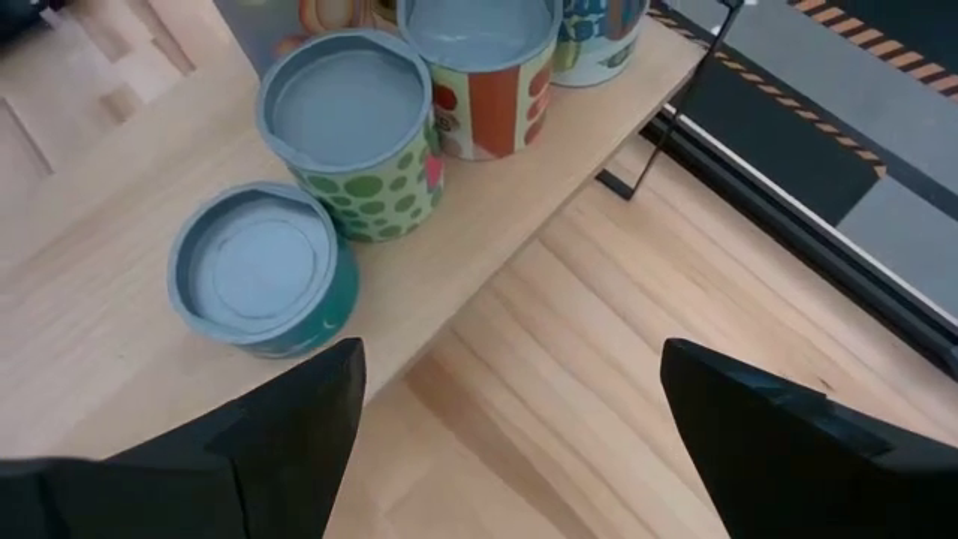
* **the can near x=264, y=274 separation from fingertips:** 0.12m.
